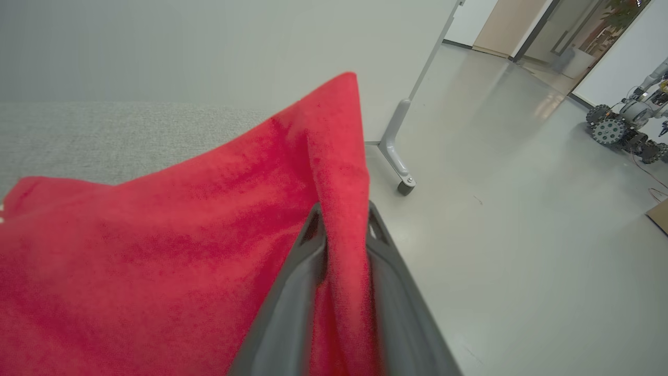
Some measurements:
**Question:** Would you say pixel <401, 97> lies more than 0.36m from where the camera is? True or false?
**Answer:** True.

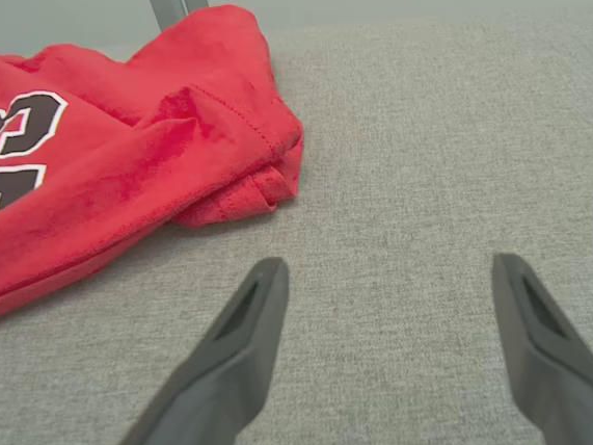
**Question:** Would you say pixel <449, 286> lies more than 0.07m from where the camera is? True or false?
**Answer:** True.

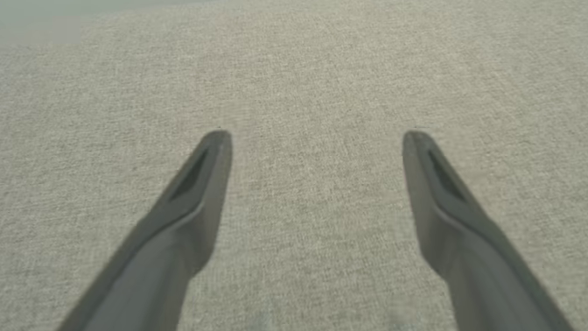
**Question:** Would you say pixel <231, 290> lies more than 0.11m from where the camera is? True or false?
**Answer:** True.

